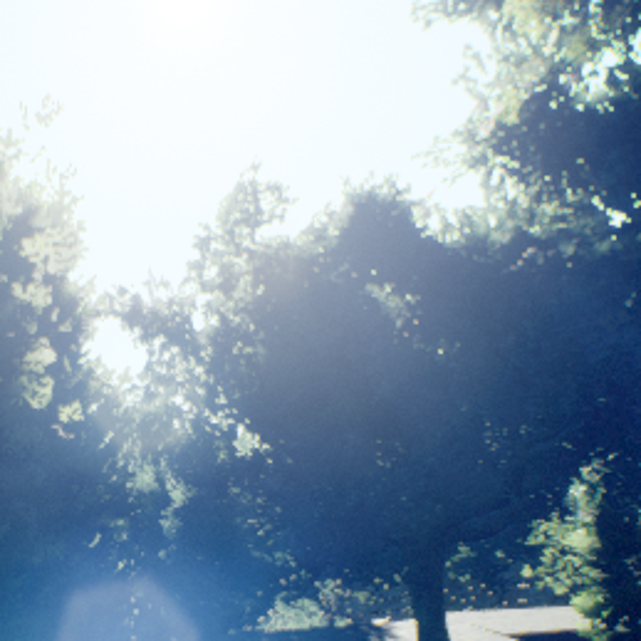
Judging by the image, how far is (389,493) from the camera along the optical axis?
40.1 m

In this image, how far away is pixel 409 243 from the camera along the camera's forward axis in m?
35.2

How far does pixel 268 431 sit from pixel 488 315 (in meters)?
12.1

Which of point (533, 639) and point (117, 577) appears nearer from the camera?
point (117, 577)

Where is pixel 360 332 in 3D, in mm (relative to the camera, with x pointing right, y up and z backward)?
(1620, -869, -40193)

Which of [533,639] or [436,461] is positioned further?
[533,639]

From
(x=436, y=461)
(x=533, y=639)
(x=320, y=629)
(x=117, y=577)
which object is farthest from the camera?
(x=533, y=639)

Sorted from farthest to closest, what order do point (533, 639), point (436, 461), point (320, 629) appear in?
1. point (533, 639)
2. point (320, 629)
3. point (436, 461)

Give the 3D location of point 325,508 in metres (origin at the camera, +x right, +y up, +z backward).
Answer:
(0.24, -9.52, -40.08)

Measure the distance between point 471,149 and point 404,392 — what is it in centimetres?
1106

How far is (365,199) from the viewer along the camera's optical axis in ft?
126

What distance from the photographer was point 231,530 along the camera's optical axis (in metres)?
38.2

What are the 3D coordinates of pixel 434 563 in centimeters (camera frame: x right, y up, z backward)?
(580, -1260, -4152)

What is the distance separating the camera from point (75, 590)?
23.7 m

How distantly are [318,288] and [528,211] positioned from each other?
961cm

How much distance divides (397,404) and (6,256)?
64.2ft

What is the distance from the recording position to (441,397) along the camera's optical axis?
133 ft

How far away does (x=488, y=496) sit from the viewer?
4075 cm

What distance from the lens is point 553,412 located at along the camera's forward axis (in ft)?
146

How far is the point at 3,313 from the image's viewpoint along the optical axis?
21003 mm

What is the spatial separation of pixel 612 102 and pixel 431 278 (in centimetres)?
876

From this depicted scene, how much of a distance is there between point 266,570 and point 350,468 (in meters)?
6.78
